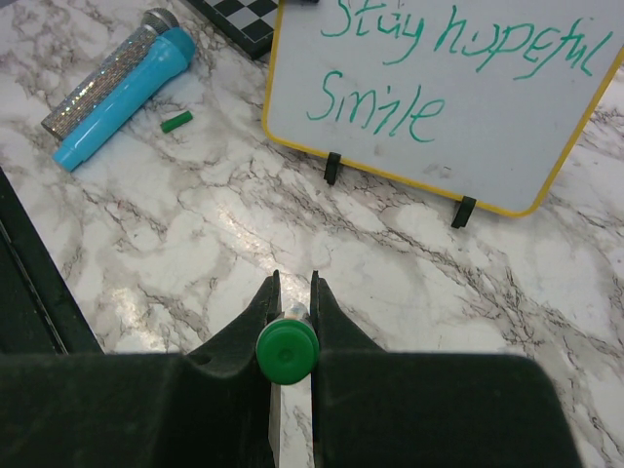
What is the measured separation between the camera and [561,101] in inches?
13.53

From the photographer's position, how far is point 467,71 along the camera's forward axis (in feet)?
1.16

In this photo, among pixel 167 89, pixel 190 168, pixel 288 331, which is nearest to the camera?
pixel 288 331

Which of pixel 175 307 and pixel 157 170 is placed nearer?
pixel 175 307

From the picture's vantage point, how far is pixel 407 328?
0.37 metres

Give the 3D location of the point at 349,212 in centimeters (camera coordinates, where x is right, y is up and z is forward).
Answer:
(3.8, 2.6, 42.3)

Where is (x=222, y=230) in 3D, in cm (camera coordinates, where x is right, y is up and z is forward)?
(-10.1, 0.6, 42.1)

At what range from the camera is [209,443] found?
46mm

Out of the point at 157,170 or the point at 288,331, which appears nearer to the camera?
the point at 288,331

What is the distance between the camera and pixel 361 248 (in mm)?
404

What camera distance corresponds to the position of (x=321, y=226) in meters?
0.42

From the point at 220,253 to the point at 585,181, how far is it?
1.349 ft

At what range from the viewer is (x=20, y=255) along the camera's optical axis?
1.392ft

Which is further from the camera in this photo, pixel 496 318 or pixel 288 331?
pixel 496 318

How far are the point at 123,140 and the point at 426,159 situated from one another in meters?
0.37

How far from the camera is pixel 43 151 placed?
48.3cm

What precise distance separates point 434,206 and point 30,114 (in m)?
0.54

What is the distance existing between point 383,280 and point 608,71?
0.887ft

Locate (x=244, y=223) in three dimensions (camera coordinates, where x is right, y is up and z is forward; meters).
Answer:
(-0.078, 0.014, 0.423)

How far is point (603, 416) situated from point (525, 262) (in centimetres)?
14.6

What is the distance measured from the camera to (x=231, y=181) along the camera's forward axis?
0.45 m

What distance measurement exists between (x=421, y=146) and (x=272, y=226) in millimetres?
177

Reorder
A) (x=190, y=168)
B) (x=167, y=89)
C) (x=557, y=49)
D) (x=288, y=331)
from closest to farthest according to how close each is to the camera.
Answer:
(x=288, y=331) → (x=557, y=49) → (x=190, y=168) → (x=167, y=89)
